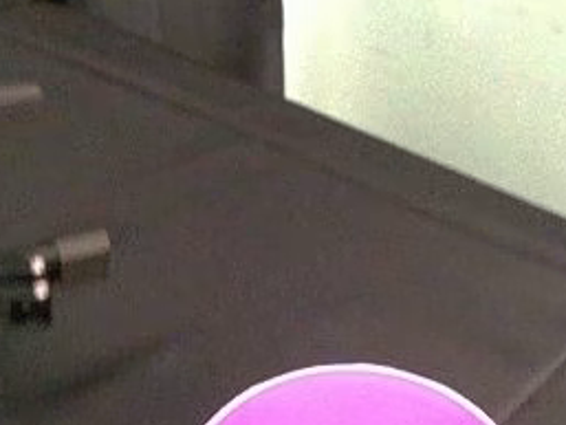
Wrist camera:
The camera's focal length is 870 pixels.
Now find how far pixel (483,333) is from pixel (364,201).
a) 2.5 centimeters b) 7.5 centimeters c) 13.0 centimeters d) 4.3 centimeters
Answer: c
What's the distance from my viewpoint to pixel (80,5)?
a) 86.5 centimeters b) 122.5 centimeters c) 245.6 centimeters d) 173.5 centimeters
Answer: a
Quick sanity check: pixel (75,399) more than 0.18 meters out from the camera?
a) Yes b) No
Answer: a
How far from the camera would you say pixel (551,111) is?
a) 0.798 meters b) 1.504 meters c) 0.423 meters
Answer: a
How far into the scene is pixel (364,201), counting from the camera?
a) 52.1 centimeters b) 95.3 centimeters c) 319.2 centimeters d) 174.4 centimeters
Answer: a
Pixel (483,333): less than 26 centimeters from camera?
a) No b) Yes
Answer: a
